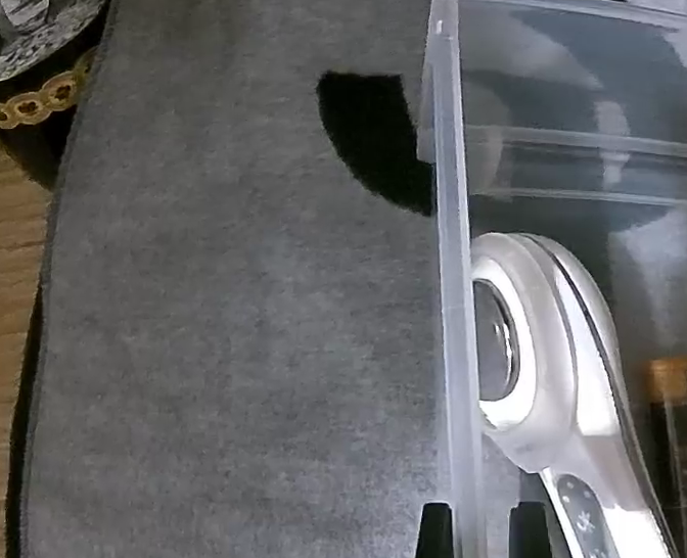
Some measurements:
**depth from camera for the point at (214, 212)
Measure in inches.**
roughly 8.0 inches

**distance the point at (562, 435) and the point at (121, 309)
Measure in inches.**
roughly 5.5 inches

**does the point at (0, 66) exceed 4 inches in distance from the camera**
yes

